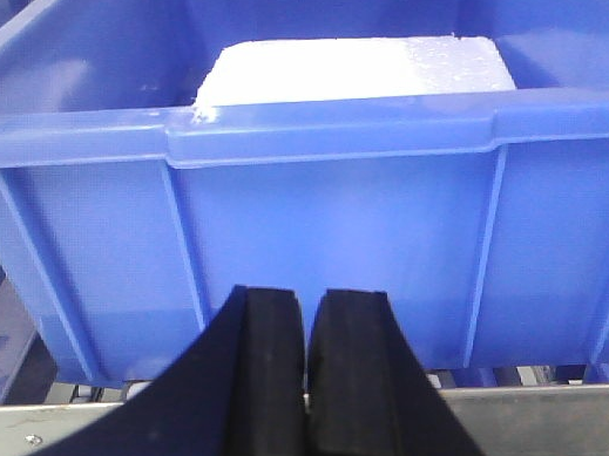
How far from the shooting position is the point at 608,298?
29.4 centimetres

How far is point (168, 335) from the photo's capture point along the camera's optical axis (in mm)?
306

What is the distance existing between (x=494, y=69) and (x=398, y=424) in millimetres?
462

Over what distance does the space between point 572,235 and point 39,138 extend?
23.4cm

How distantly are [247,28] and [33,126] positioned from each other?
0.47m

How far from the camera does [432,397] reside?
86 mm

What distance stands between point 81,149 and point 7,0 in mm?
515

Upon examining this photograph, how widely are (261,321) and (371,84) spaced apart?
1.254 feet

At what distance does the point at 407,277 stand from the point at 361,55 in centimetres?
27.4

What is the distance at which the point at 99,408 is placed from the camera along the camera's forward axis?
0.32 meters

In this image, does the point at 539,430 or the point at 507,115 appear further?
the point at 539,430

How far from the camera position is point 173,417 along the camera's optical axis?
0.242 feet

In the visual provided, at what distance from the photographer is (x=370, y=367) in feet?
0.30

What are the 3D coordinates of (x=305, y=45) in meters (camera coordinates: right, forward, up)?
(0.001, 0.518, 0.167)

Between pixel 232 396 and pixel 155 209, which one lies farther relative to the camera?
pixel 155 209

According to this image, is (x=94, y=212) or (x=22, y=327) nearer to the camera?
(x=94, y=212)

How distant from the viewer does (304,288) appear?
0.29 m

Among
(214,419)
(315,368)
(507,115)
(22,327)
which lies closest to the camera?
(214,419)

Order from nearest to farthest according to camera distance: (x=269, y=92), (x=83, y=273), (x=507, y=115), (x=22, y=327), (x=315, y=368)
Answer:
(x=315, y=368), (x=507, y=115), (x=83, y=273), (x=22, y=327), (x=269, y=92)

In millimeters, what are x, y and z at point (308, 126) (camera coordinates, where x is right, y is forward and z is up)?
(1, 213, 38)

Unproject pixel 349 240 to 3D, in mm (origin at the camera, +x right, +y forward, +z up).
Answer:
(21, 269, -6)

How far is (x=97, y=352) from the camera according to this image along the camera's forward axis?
1.030 ft

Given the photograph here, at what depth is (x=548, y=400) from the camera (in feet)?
0.96
